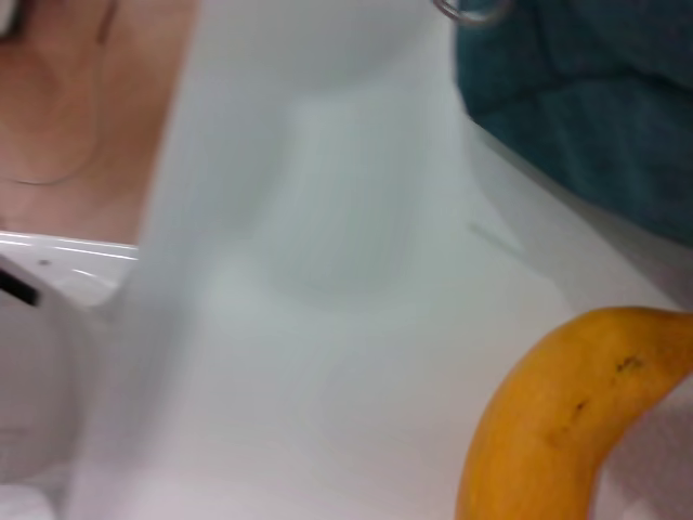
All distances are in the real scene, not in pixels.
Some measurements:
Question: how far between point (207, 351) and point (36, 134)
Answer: 1.13 metres

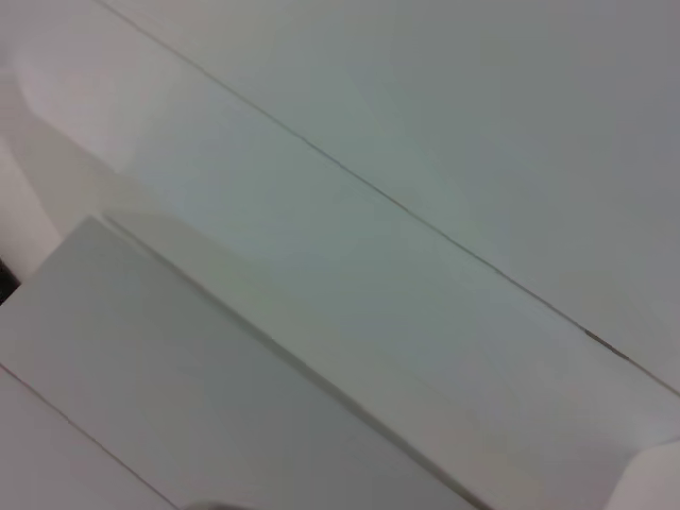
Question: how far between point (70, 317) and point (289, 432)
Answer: 0.52 metres

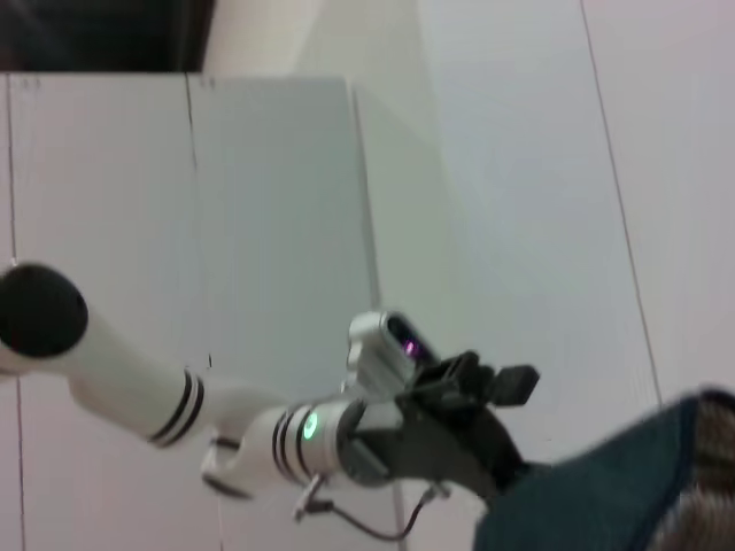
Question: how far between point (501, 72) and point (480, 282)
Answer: 0.32 metres

